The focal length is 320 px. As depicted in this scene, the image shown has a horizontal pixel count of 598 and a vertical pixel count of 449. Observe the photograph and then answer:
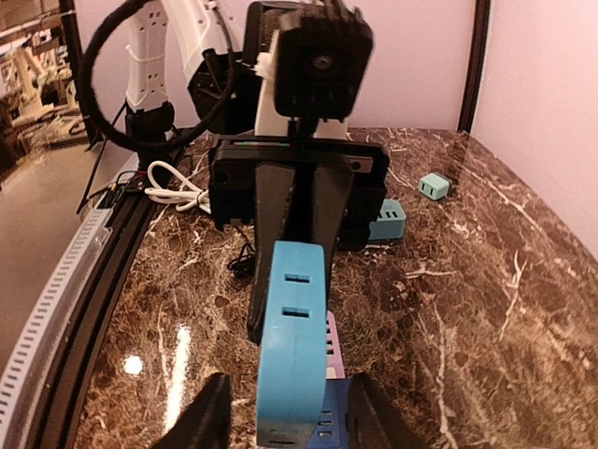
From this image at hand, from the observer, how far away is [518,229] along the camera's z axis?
420 millimetres

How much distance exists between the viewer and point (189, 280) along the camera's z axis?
1.193 feet

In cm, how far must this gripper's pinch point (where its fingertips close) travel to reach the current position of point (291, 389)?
2.7

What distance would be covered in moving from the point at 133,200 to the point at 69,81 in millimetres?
911

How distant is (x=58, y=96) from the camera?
102.7cm

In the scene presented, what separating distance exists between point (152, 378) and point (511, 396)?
344 mm

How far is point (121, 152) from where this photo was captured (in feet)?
2.21

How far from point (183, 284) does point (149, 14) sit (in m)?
0.37

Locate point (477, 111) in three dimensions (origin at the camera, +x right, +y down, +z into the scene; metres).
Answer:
(0.505, -0.305, 0.725)

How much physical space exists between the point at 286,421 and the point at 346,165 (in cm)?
12.1

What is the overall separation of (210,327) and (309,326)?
258mm

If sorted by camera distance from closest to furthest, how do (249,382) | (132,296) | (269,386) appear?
(269,386) < (249,382) < (132,296)

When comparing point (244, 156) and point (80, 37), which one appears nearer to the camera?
point (244, 156)

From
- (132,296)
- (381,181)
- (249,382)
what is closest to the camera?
(381,181)

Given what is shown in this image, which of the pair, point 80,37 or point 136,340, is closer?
point 136,340

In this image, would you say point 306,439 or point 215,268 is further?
point 215,268

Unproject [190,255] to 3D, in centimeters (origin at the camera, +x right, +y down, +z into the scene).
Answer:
(-12.8, 3.9, 39.5)

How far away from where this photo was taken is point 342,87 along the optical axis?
121 millimetres

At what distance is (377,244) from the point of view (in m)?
0.41

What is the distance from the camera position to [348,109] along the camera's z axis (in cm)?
13.3

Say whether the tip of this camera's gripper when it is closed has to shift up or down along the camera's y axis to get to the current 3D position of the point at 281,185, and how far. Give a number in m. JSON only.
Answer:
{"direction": "up", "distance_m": 0.070}

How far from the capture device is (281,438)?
7.8 centimetres

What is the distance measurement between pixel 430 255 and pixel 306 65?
340mm

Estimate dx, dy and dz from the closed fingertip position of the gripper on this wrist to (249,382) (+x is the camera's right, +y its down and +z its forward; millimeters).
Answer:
(-37, 89, 170)

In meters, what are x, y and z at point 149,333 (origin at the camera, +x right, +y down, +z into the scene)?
(-0.148, 0.113, 0.301)

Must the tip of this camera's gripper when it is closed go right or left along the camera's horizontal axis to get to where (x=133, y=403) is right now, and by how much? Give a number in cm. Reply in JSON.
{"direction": "left", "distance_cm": 14.4}

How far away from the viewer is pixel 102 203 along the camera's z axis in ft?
1.66
